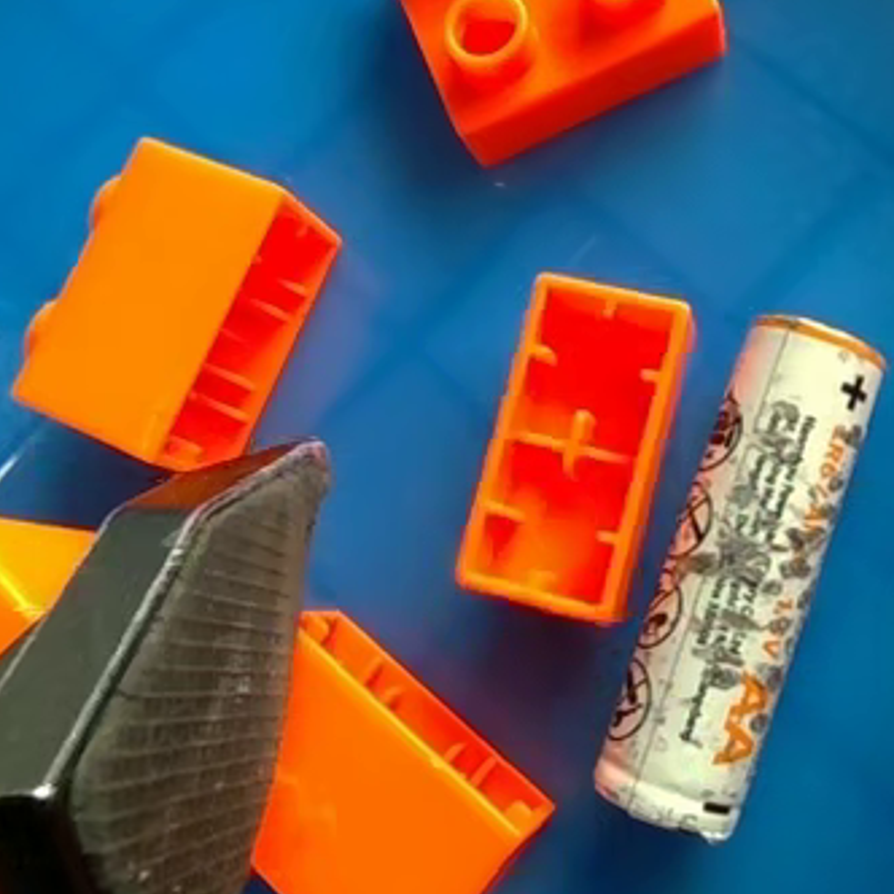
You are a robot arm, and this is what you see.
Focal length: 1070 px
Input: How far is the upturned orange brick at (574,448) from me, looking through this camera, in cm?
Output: about 10.5 centimetres
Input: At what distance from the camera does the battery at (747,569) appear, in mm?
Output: about 94 millimetres
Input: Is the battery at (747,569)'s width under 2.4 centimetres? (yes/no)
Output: yes
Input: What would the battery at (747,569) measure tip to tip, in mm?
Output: about 47 millimetres
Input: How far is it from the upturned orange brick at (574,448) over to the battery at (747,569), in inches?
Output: about 0.8 inches
